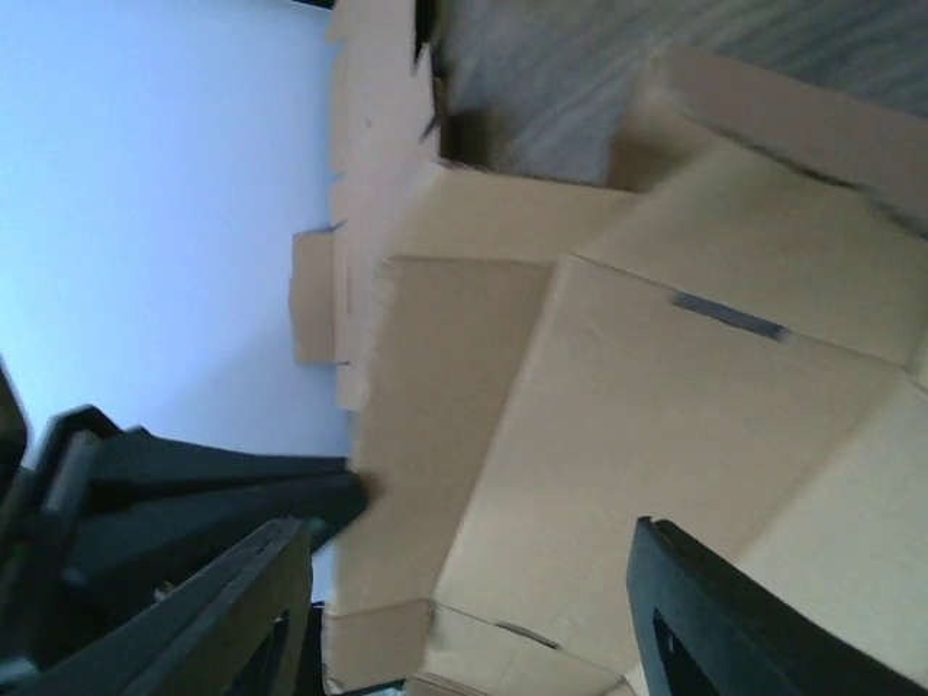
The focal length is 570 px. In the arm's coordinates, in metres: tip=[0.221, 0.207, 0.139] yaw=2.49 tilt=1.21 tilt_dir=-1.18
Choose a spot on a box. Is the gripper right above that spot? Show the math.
Box: pixel (711, 347)
Going straight down, the gripper lands at: (921, 491)
Gap right in the picture ≈ -0.024 m
Gap up in the picture ≈ 0.037 m
Picture right, in the arm's axes = (cos(yaw), sin(yaw)) = (cos(2.49), sin(2.49)) = (-0.795, 0.606)
Picture up, in the arm's axes = (-sin(yaw), cos(yaw)) = (-0.606, -0.795)
Move = gap right · picture right + gap up · picture up = -0.024 · (-0.795, 0.606) + 0.037 · (-0.606, -0.795) = (-0.003, -0.044) m
New position = tip + move = (0.221, 0.207) + (-0.003, -0.044) = (0.218, 0.163) m
Length of the move = √((-0.003)² + (-0.044)²) = 0.044 m
Lined up (within 0.02 m)? 0.044 ≥ 0.02, so no
